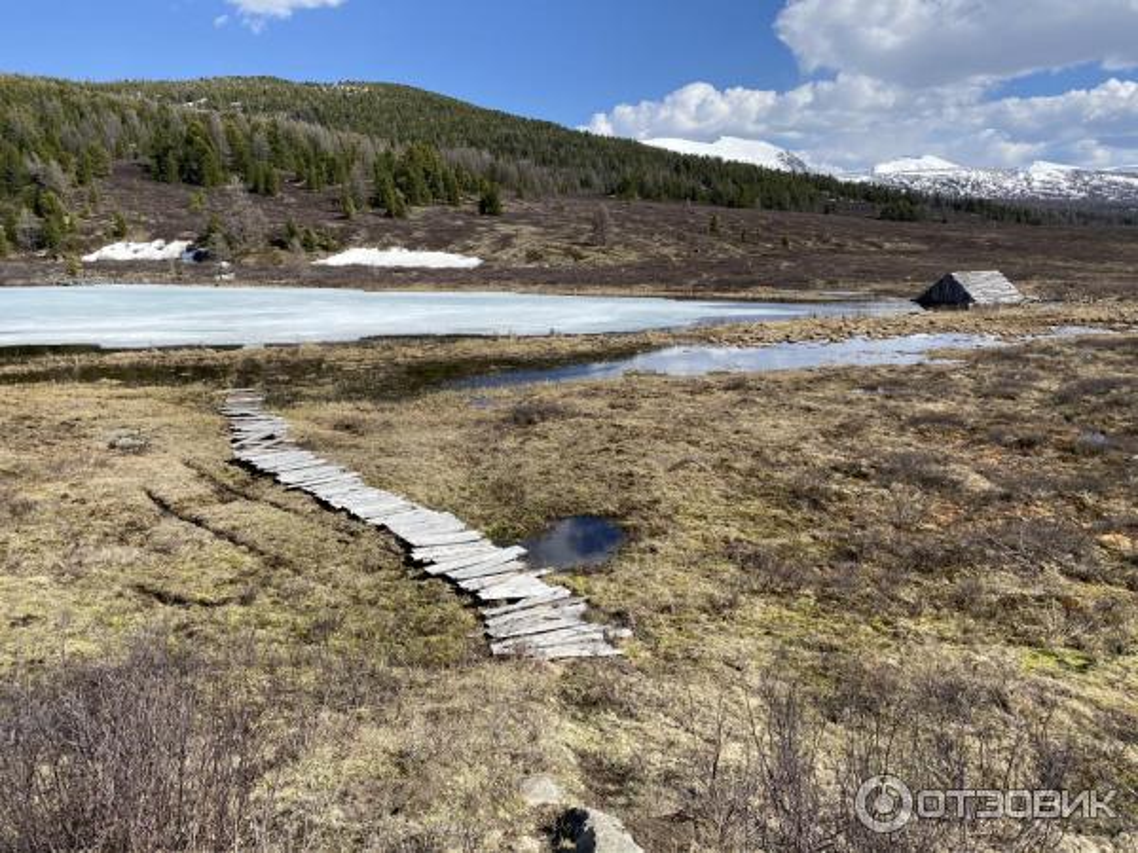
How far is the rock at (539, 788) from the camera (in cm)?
585.4
